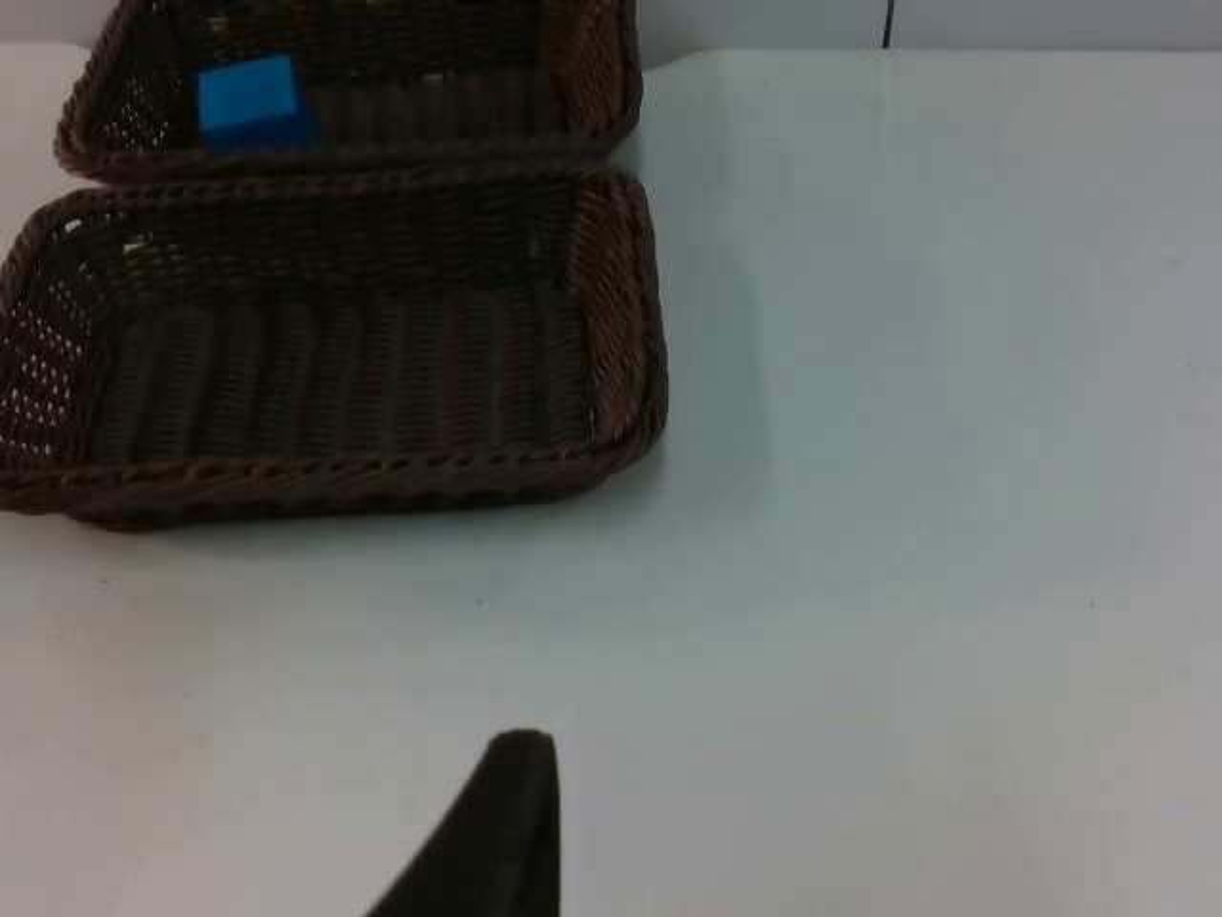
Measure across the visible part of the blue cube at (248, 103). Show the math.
Actual span ≈ 5.7 cm
Opposite edges: (196, 105), (311, 101)
Apparent span = √((311 - 196)² + (105 - 101)²) = 115 px
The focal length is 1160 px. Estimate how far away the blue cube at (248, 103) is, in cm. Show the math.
Depth = focal length · actual span / apparent span = 1160 · 5.7 / 115 = 57.5 cm
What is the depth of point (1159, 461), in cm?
50.4
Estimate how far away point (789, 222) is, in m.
0.624
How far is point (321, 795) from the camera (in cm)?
42.5
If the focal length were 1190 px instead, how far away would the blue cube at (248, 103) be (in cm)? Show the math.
Depth = focal length · actual span / apparent span = 1190 · 5.7 / 115 = 59.0 cm
